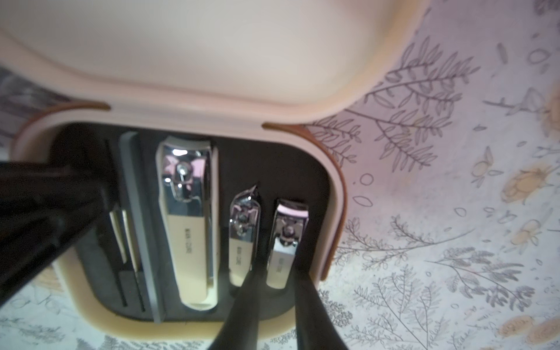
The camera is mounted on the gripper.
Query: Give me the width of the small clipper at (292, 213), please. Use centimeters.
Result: It measures about 1.2 centimeters.
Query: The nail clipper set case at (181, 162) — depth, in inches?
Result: 2.5 inches or so.
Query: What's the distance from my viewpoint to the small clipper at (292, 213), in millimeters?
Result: It's roughly 82 millimeters from the lens.
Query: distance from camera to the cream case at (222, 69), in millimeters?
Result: About 65 millimeters from the camera.
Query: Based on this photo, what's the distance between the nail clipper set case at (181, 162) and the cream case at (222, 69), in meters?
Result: Approximately 0.031 meters.
